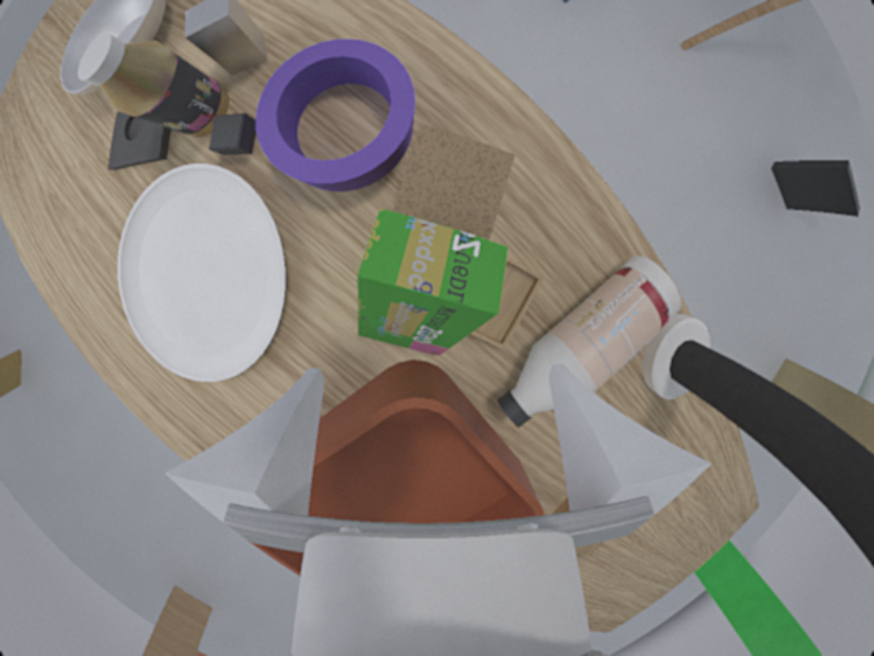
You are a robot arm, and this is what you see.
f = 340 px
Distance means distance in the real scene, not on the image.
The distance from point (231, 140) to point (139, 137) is 12.2 cm.
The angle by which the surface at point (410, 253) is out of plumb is 59 degrees.
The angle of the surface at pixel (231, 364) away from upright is 53 degrees.
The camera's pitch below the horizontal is 73 degrees.
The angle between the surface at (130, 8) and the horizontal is 40 degrees.
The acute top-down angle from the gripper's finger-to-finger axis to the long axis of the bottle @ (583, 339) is 39 degrees.
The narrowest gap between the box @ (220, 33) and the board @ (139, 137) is 6.0 cm.
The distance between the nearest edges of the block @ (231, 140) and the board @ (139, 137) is 6.7 cm.
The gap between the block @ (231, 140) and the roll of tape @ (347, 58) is 2.1 cm.
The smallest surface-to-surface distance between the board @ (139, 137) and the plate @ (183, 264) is 2.1 cm.
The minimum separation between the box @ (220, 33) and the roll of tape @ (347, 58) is 4.9 cm.
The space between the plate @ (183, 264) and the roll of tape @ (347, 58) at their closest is 2.9 cm.
